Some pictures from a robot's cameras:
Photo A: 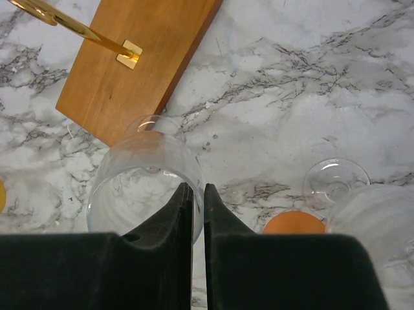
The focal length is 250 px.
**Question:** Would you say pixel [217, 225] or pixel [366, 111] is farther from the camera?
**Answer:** pixel [366, 111]

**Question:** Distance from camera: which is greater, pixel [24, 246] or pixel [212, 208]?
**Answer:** pixel [212, 208]

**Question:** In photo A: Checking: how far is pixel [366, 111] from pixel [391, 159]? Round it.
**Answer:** approximately 0.05 meters

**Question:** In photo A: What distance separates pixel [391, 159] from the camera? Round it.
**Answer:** approximately 0.25 meters

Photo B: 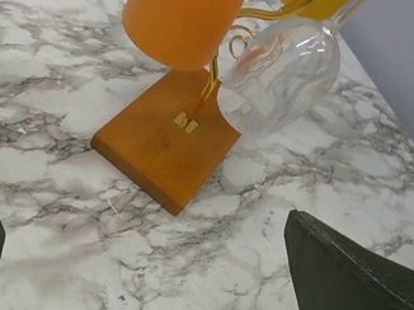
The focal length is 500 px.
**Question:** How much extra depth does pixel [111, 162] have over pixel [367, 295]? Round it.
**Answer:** approximately 0.43 meters

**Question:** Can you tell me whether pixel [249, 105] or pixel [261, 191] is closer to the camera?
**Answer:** pixel [249, 105]

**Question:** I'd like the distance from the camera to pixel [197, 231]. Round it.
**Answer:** approximately 0.52 meters

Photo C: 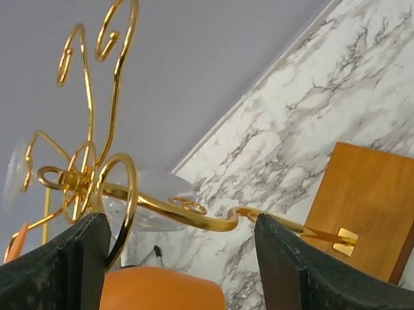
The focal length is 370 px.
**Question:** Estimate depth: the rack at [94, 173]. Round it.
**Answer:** approximately 0.25 meters

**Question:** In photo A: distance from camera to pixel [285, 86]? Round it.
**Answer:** approximately 0.27 meters

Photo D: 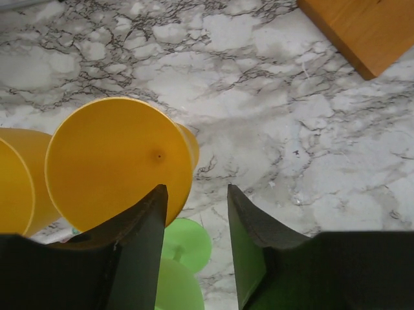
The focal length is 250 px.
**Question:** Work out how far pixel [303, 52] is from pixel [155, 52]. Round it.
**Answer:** approximately 0.17 meters

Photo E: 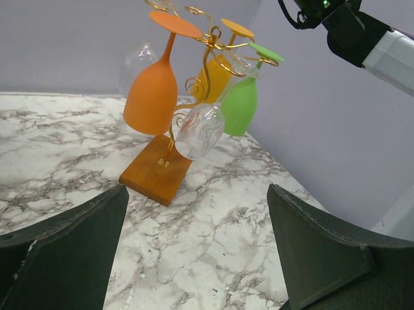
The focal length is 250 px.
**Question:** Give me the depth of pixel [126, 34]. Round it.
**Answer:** approximately 0.68 meters

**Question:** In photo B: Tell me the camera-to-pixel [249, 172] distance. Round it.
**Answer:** approximately 0.62 meters

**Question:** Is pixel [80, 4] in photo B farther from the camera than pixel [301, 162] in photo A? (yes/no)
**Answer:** yes

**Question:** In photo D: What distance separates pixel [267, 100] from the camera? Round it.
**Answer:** approximately 0.29 meters

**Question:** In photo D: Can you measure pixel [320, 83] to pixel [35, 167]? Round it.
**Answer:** approximately 0.28 meters

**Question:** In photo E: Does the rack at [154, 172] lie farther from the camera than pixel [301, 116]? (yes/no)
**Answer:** no

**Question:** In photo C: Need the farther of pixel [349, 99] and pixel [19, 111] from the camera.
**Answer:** pixel [19, 111]

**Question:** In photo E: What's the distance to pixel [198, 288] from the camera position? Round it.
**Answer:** approximately 0.44 meters

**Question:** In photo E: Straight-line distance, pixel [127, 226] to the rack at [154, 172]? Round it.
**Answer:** approximately 0.15 meters

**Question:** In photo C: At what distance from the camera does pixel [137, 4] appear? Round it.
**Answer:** approximately 0.50 meters

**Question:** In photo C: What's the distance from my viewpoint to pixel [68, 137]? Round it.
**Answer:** approximately 0.67 meters

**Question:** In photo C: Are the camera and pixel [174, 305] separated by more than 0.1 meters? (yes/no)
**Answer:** yes

